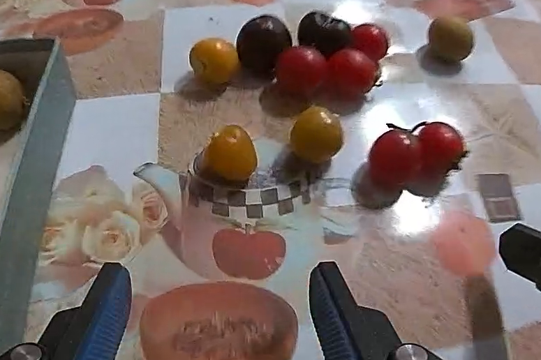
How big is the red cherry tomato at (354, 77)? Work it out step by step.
Real span ≈ 2.2 cm
Endpoints: (349, 47), (357, 95)
Span in the image = sqrt((357 - 349)^2 + (95 - 47)^2) = 49 px
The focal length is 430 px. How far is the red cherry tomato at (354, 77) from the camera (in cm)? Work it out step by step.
Depth = focal length * real span / span in the image = 430 * 2.2 / 49 = 19.3 cm
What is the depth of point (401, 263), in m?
0.149
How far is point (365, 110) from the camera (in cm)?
18.9
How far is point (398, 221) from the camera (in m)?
0.159
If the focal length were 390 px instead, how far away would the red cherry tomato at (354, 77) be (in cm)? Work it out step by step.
Depth = focal length * real span / span in the image = 390 * 2.2 / 49 = 17.5 cm
